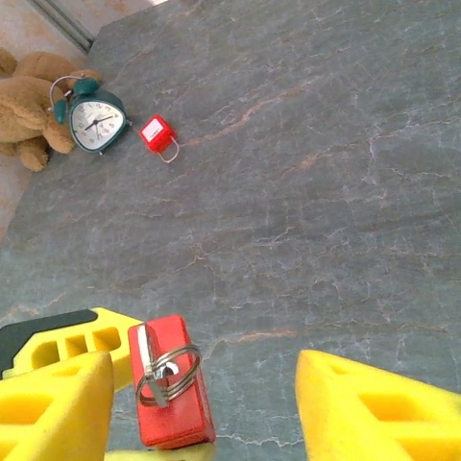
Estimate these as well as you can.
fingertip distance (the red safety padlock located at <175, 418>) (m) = 0.03
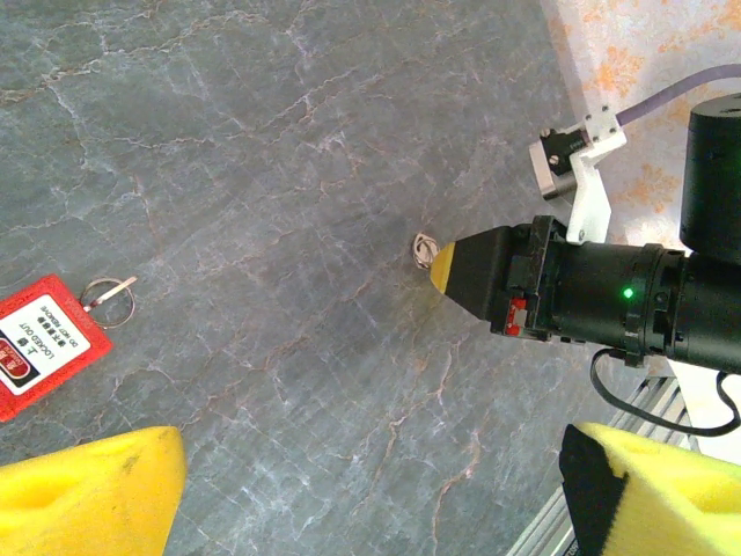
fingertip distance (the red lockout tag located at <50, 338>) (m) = 0.15
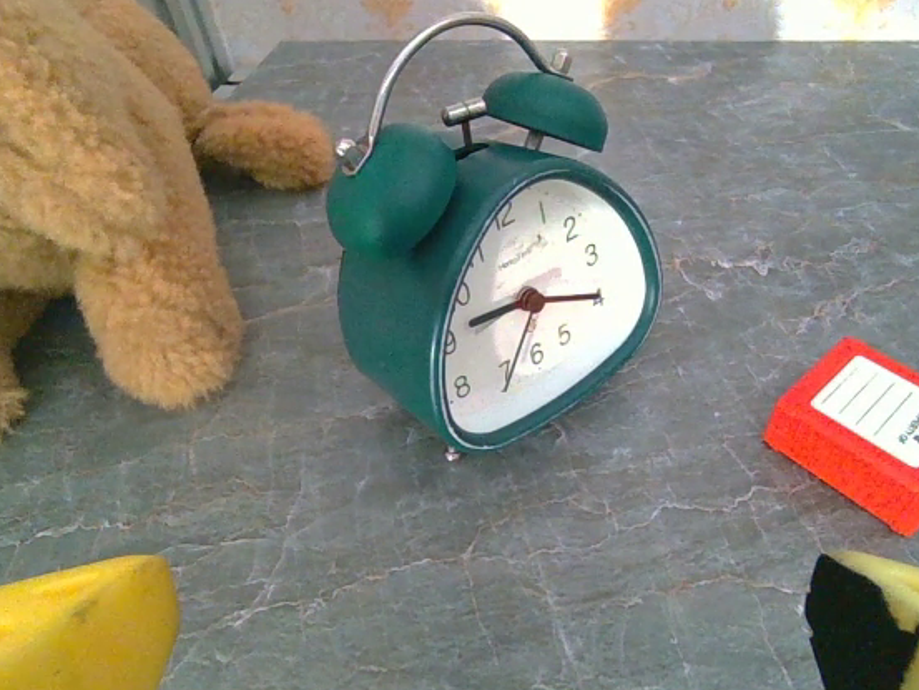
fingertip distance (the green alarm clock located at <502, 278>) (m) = 0.10
